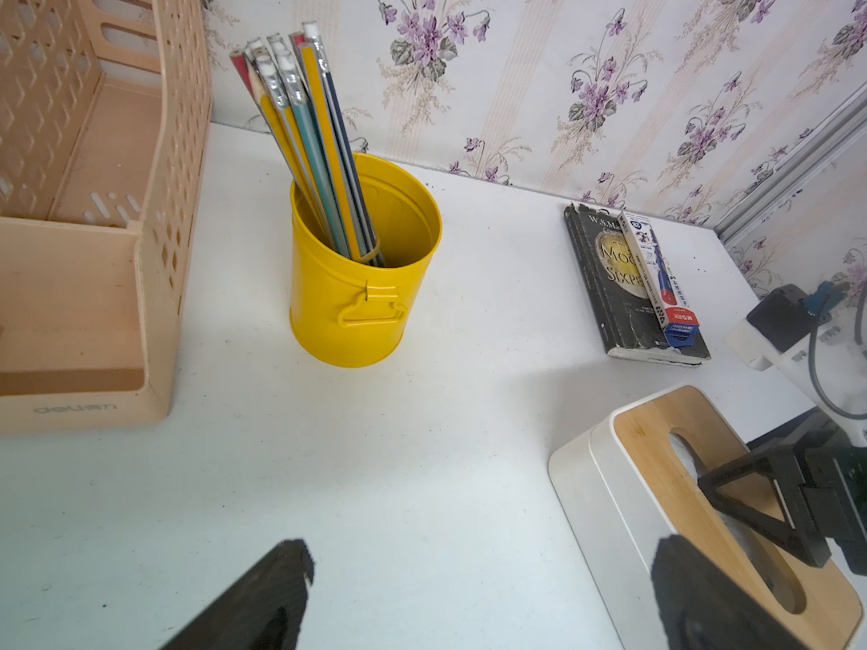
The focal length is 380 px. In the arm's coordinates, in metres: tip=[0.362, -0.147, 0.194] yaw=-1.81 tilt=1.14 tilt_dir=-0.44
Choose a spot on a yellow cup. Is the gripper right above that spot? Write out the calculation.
Yellow cup: pixel (352, 301)
Spot straight below the gripper: (365, 602)
Error right in the image ≈ -0.046 m
Error up in the image ≈ 0.140 m
Image right, in the arm's axes = (cos(yaw), sin(yaw)) = (cos(-1.81), sin(-1.81)) = (-0.237, -0.972)
Image up, in the arm's axes = (-sin(yaw), cos(yaw)) = (0.972, -0.237)
Move = error right × image right + error up × image up = -0.046 × (-0.237, -0.972) + 0.140 × (0.972, -0.237) = (0.147, 0.012) m
New position = tip + move = (0.362, -0.147) + (0.147, 0.012) = (0.509, -0.135) m
Length of the move = √(0.147² + 0.012²) = 0.147 m
Lined up (within 0.02 m)? 0.147 ≥ 0.02, so no
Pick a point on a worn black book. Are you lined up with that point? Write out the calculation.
Worn black book: pixel (630, 331)
Spot straight below the gripper: (365, 602)
Error right in the image ≈ 0.251 m
Error up in the image ≈ 0.247 m
Image right, in the arm's axes = (cos(yaw), sin(yaw)) = (cos(-1.81), sin(-1.81)) = (-0.237, -0.972)
Image up, in the arm's axes = (-sin(yaw), cos(yaw)) = (0.972, -0.237)
Move = error right × image right + error up × image up = 0.251 × (-0.237, -0.972) + 0.247 × (0.972, -0.237) = (0.181, -0.303) m
New position = tip + move = (0.362, -0.147) + (0.181, -0.303) = (0.543, -0.450) m
Length of the move = √(0.181² + (-0.303)²) = 0.353 m
Lined up (within 0.02 m)? 0.353 ≥ 0.02, so no
